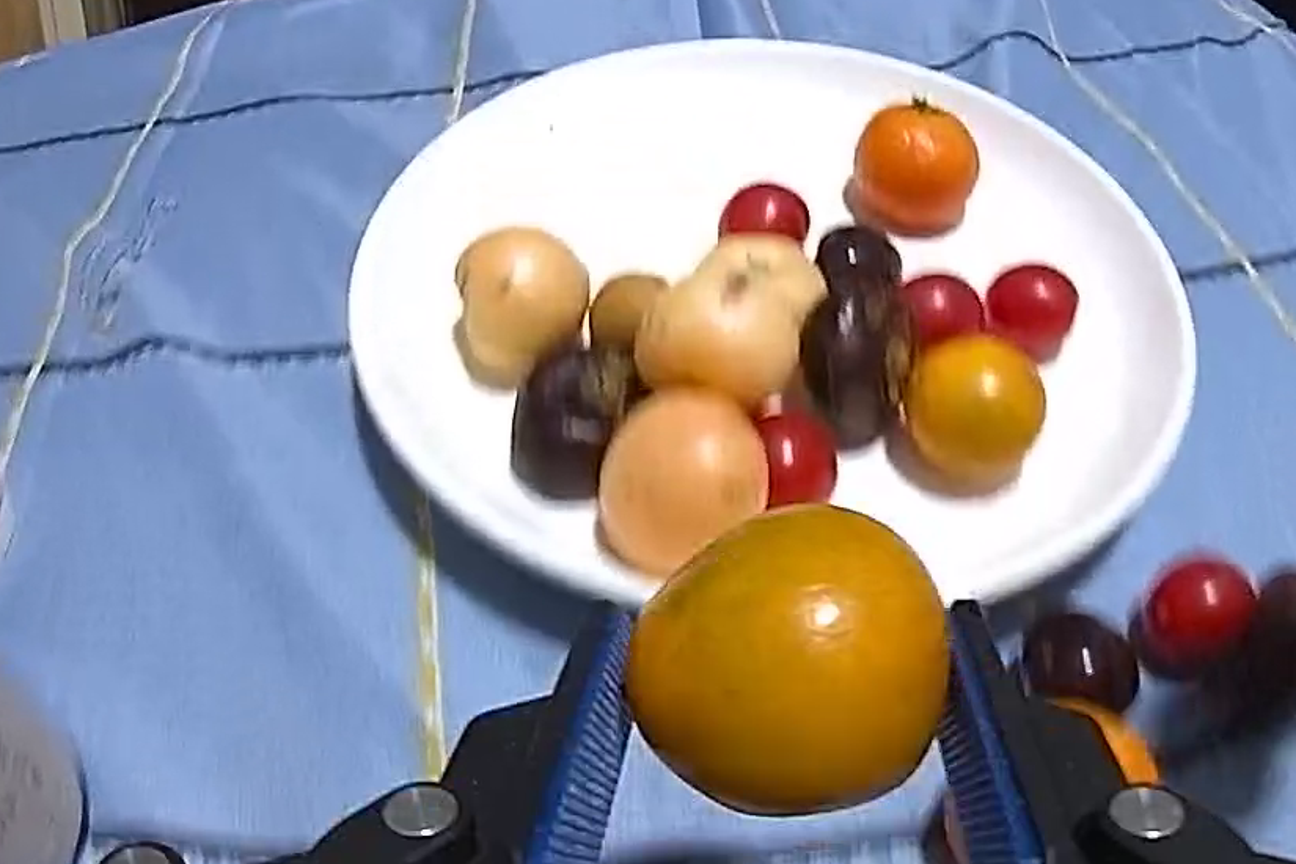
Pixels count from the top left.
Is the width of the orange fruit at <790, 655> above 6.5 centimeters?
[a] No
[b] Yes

a

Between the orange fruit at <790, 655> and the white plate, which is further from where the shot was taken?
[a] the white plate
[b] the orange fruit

a

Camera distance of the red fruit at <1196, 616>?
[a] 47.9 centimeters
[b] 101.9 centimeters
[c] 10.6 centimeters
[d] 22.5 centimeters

d

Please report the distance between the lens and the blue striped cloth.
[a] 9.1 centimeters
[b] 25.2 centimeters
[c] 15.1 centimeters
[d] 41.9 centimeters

b

